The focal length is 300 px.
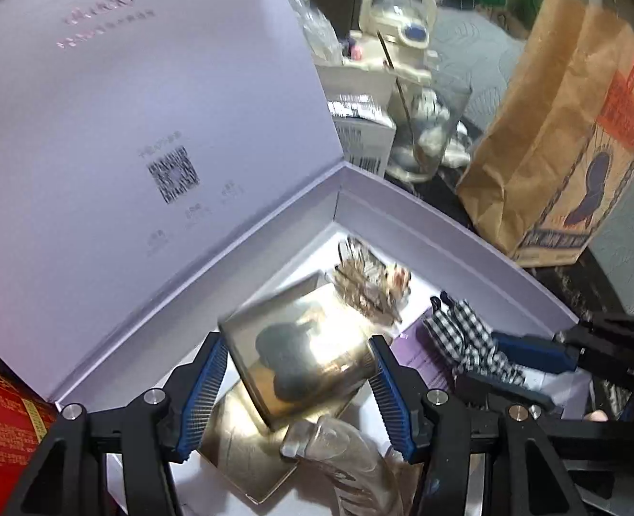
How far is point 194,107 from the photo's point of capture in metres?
0.11

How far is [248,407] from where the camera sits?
109 millimetres

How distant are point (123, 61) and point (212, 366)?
4.90 inches

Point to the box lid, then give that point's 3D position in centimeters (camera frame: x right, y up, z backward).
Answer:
(103, 130), at (-8.0, 4.9, -8.2)

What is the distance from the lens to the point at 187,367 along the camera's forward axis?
0.09 m

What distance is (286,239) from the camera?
179 mm

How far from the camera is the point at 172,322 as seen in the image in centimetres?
12.7

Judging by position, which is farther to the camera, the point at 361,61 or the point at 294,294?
the point at 361,61

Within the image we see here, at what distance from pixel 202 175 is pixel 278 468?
0.422 feet

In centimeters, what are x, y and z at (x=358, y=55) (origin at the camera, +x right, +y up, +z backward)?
(5.3, 23.3, -28.0)

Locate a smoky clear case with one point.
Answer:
[289, 360]

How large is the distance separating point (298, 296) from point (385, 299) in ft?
0.25

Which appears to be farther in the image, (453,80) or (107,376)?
(453,80)

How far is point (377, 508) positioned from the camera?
7.6 cm

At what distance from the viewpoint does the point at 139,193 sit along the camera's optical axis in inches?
3.92

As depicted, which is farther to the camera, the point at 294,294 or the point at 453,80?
the point at 453,80

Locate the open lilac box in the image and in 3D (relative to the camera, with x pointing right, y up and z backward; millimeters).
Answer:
(438, 226), at (77, 20, -175)

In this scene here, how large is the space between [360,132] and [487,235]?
0.14 m

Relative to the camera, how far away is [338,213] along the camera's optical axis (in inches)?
8.72

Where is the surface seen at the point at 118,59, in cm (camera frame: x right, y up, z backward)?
(-7.6, 8.0, -7.6)
